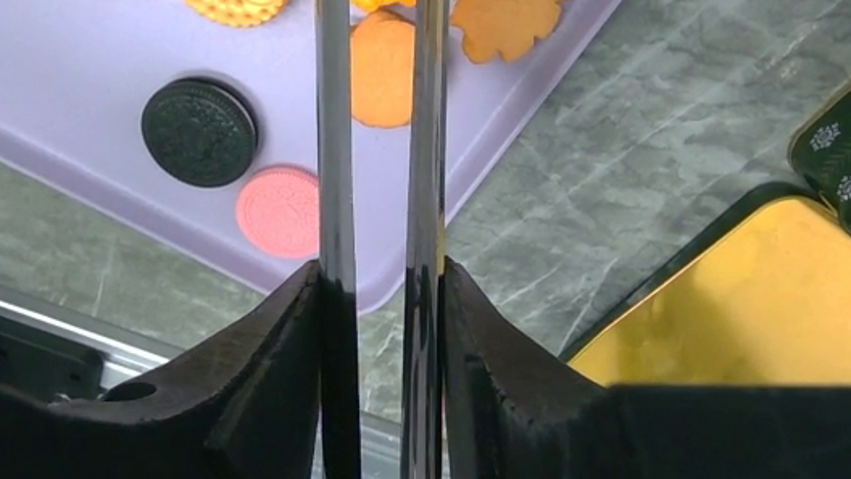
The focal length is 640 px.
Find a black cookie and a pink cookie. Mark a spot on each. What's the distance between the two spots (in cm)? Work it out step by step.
Black cookie: at (202, 133), depth ≈ 25.1 cm
Pink cookie: at (279, 213), depth ≈ 27.6 cm
Gap across the image ≈ 4.2 cm
Depth gap = 27.6 - 25.1 = 2.5 cm
Total distance = sqrt(gap across the image^2 + depth gap^2) = sqrt(4.2^2 + 2.5^2) = 4.9 cm
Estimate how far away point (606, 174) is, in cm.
26.1
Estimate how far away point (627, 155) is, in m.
0.26
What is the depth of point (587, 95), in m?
0.24
